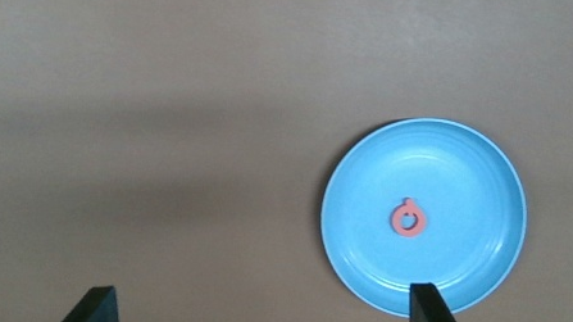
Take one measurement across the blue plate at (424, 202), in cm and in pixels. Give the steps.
Real size ~ 19.5 cm
Opposite edges: (322, 226), (524, 206)
Apparent size = sqrt((524 - 322)**2 + (226 - 206)**2) = 203 px
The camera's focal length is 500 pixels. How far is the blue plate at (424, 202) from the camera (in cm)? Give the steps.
Depth = focal length * real size / apparent size = 500 * 19.5 / 203 = 48.0 cm
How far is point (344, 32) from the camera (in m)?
0.484
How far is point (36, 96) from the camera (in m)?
0.488
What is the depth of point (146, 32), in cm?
48.3
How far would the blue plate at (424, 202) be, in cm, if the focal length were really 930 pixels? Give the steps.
Depth = focal length * real size / apparent size = 930 * 19.5 / 203 = 89.3 cm
